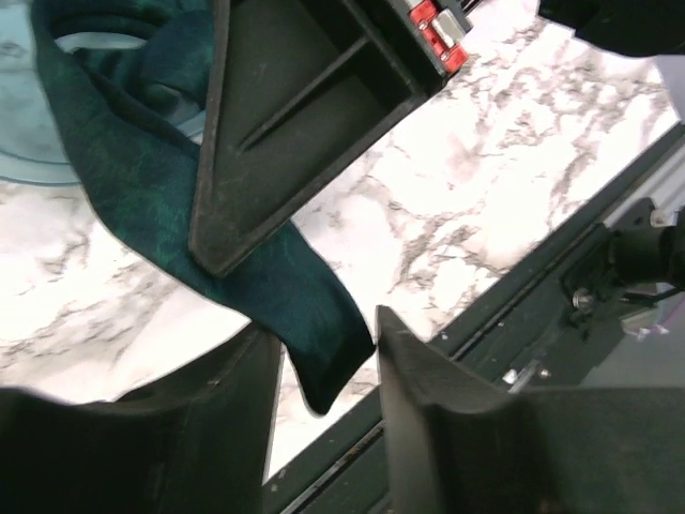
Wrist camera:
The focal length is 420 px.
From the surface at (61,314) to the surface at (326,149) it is 24.6 cm.
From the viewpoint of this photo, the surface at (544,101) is 47.9 cm away.
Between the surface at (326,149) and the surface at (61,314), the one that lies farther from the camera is the surface at (61,314).
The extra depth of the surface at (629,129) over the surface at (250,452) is 45.1 cm.
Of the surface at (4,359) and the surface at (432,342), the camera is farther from the surface at (432,342).
